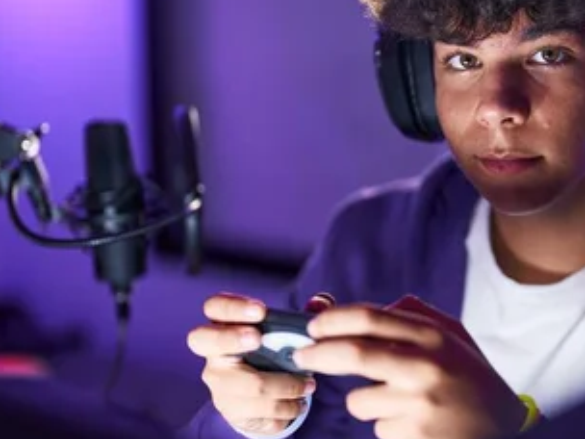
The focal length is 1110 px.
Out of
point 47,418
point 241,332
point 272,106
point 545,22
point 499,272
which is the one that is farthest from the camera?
point 272,106

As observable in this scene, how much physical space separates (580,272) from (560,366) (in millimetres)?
103

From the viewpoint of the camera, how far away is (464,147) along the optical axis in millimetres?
1047

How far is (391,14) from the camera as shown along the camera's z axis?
105cm

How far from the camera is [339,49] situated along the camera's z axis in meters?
2.49

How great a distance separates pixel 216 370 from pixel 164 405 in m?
1.23

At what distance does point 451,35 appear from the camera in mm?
992

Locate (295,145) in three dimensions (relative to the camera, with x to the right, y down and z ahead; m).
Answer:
(0.01, -0.18, 2.65)

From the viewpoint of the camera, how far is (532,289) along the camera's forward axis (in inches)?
43.9

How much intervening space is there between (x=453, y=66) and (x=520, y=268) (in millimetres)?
241

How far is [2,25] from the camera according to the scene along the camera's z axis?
3146 millimetres

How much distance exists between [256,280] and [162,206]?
1.55 meters

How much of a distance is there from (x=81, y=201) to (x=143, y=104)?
72.5 inches

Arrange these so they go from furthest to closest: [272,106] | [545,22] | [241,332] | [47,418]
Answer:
1. [272,106]
2. [545,22]
3. [241,332]
4. [47,418]

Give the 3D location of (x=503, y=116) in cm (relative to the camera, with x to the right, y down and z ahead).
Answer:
(19, -9, 98)

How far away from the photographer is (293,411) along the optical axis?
2.67ft

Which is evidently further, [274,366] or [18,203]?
[18,203]

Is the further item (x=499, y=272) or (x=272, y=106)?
(x=272, y=106)

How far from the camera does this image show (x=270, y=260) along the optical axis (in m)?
2.76

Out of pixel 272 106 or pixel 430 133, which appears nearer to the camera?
pixel 430 133

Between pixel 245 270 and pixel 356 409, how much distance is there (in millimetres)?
2191

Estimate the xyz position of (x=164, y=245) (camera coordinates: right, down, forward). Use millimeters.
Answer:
(-310, 63, 2762)

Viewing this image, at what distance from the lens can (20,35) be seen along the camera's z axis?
3.15 meters
